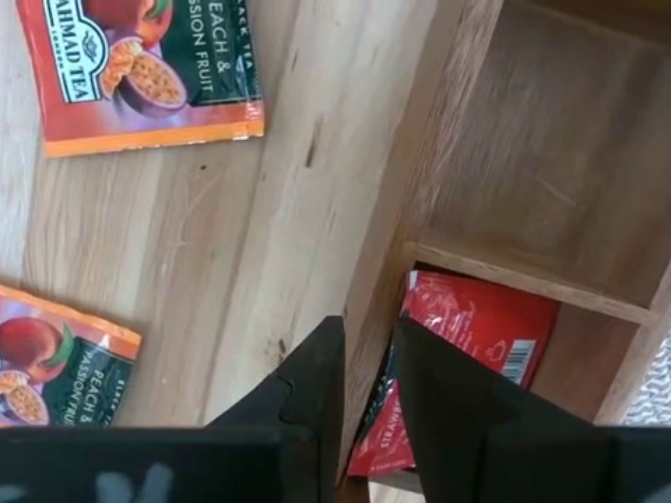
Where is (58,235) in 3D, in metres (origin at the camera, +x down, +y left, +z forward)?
(-0.006, 0.102, 0.163)

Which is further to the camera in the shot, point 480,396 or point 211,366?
point 211,366

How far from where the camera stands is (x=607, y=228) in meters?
0.144

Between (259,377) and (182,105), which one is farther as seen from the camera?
(259,377)

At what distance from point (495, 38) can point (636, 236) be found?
74 millimetres

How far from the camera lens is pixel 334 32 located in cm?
14.9

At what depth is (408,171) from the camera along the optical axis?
118mm

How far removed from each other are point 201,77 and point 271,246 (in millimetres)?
62

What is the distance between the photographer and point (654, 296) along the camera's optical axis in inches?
4.70

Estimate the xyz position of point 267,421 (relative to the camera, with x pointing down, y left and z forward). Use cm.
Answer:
(2.2, 0.9, 5.9)

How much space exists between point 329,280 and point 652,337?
0.326 ft

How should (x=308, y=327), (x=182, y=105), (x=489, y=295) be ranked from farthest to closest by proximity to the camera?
(x=308, y=327) → (x=182, y=105) → (x=489, y=295)

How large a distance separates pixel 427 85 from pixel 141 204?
105mm

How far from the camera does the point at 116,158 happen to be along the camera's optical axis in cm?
15.7

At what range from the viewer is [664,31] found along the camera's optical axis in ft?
0.447

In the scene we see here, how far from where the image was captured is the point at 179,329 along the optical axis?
0.172m

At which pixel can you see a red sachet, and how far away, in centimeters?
(478,336), 12.7 centimeters

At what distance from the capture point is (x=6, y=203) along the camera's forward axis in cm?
16.0
